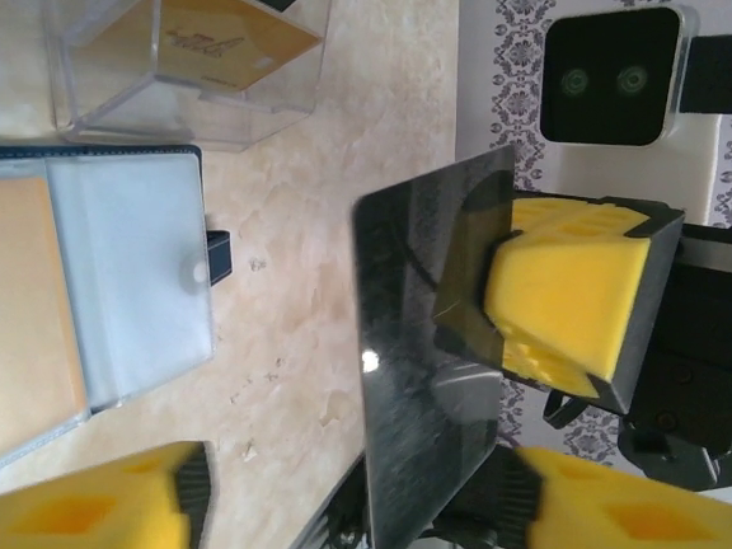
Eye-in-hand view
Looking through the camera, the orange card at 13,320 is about 15 cm away.
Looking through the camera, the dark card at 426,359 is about 10 cm away.
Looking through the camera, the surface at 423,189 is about 9 cm away.
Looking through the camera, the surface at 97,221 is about 18 cm away.
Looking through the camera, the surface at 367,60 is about 40 cm away.
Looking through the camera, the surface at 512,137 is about 66 cm away.
